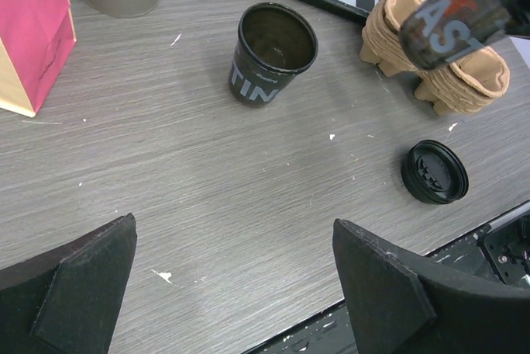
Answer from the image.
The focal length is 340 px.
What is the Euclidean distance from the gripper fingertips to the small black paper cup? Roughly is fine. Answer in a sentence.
Distance is 317 millimeters.

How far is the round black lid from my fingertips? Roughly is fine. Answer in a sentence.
I'd put it at 423 millimeters.

